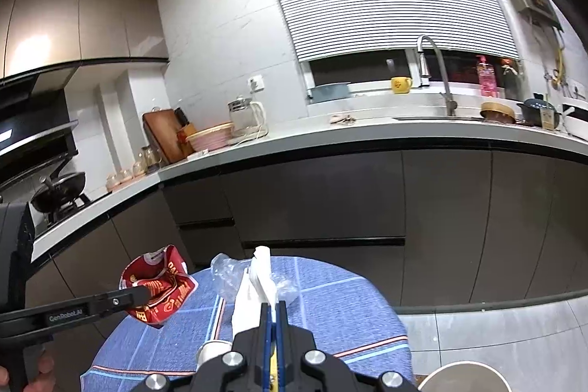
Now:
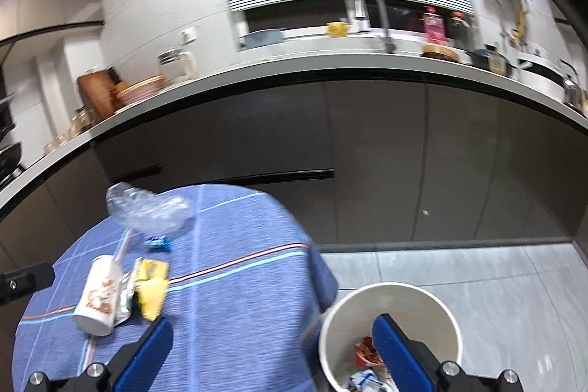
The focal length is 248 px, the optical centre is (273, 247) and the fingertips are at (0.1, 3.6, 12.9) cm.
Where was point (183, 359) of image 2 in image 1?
out of view
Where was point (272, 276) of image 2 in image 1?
[385, 368]
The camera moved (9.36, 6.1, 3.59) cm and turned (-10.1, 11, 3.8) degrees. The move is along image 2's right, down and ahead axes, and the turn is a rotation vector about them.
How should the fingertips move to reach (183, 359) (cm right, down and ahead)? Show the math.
Same point in image 1: out of view, so can't triangulate
Depth ≈ 20.6 cm
Right of the camera ≈ -8.5 cm
Down from the camera ≈ 10.6 cm
Offset = (right, down, depth) - fingertips = (-8.5, 10.6, 20.6) - (0.1, 3.6, 12.9) = (-8.6, 7.0, 7.7) cm
Would closing now pinch that exact spot? no
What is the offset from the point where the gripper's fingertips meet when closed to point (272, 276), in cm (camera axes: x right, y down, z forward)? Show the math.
Same point in image 1: (385, 368)
Lens distortion: too large to triangulate
Depth ≈ 26.5 cm
Right of the camera = (x - centre x) * depth / focal length = (272 - 273) * 26.5 / 248 = -0.1 cm
Down from the camera = (y - centre y) * depth / focal length = (276 - 247) * 26.5 / 248 = 3.1 cm
Offset = (right, down, depth) - fingertips = (-0.1, 3.1, 26.5) - (0.1, 3.6, 12.9) = (-0.2, -0.5, 13.6) cm
Would closing now pinch that exact spot? no
